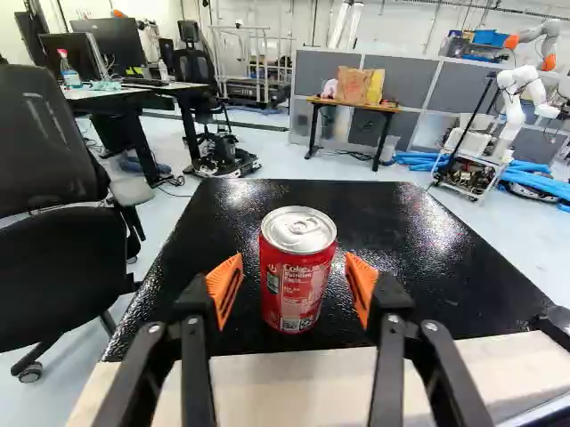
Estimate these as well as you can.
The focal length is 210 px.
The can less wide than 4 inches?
yep
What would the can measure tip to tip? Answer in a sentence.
The longest side of the can is approximately 4.4 inches.
